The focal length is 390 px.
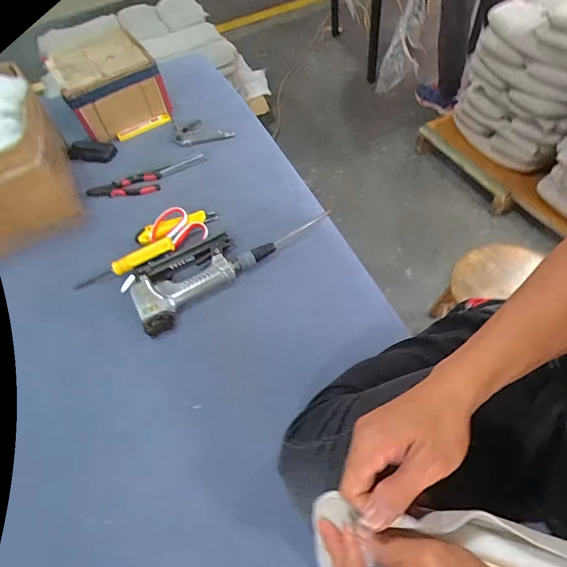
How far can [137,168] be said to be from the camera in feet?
2.985

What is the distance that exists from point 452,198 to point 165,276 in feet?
4.831

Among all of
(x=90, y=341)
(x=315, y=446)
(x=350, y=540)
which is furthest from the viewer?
(x=90, y=341)

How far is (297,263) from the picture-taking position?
0.697 metres

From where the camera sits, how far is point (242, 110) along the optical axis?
971 mm

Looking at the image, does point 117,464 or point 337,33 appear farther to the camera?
point 337,33

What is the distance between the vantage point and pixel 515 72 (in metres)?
1.351

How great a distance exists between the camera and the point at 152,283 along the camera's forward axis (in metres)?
0.658

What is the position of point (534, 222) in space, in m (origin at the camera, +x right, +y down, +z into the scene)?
(0.981, -0.239, 1.523)

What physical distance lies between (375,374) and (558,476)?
0.203 meters

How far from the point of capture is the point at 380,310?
642mm

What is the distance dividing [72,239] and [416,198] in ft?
4.782

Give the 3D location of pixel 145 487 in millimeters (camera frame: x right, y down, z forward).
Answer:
(-179, 264, 506)

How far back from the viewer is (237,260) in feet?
2.249

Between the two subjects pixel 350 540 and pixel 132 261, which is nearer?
pixel 350 540

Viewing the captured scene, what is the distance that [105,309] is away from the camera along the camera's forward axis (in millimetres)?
660

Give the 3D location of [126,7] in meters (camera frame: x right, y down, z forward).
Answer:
(-0.868, -1.530, 2.160)

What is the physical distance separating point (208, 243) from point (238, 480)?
0.395 metres

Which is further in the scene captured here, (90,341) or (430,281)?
(430,281)

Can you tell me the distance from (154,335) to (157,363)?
5.2cm

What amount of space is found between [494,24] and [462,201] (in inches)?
25.85

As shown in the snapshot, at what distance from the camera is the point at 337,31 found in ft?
7.920

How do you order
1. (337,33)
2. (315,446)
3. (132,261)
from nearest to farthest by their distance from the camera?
(315,446) < (132,261) < (337,33)
